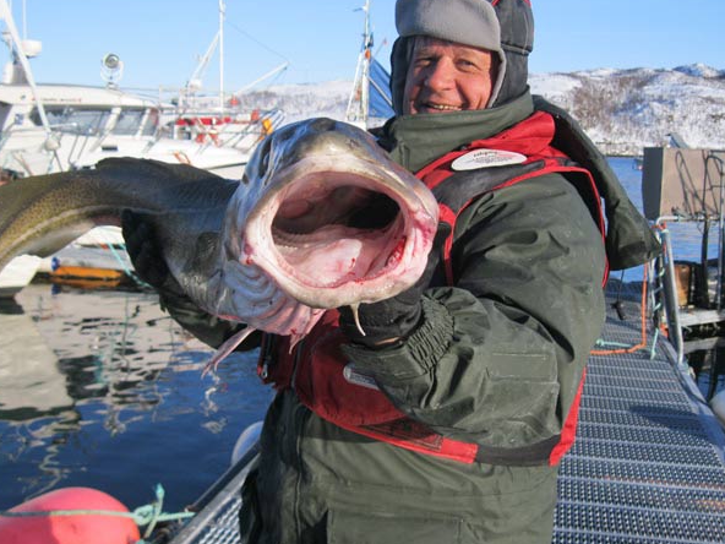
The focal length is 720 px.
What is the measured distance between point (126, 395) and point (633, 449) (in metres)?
7.63

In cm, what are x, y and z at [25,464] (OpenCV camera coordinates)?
(-396, 226, 839)

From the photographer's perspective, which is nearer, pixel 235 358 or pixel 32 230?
pixel 32 230

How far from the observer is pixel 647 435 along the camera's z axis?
227 inches

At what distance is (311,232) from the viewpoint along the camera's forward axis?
157 centimetres

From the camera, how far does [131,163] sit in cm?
331

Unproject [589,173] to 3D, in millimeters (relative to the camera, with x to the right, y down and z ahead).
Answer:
(653, -285, 2072)

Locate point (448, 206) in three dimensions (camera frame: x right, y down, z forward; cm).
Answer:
(22, -17, 186)

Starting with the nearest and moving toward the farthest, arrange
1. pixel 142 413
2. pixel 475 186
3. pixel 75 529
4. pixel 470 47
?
1. pixel 475 186
2. pixel 470 47
3. pixel 75 529
4. pixel 142 413

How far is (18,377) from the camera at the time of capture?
11274mm

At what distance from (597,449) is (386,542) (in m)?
4.00

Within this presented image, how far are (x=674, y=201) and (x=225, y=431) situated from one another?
8.00m

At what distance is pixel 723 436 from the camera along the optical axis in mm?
5676

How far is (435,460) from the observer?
6.24ft

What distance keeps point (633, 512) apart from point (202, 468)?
18.0 feet

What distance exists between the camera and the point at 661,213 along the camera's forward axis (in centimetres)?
1184

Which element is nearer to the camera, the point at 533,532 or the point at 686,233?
the point at 533,532

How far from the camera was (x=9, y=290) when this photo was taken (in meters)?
16.1

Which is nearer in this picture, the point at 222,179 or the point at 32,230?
the point at 222,179

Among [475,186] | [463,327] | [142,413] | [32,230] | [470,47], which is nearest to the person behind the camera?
[463,327]

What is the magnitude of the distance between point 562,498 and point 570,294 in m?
3.53

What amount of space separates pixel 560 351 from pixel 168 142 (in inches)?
867

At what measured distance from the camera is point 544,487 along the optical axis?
6.73ft
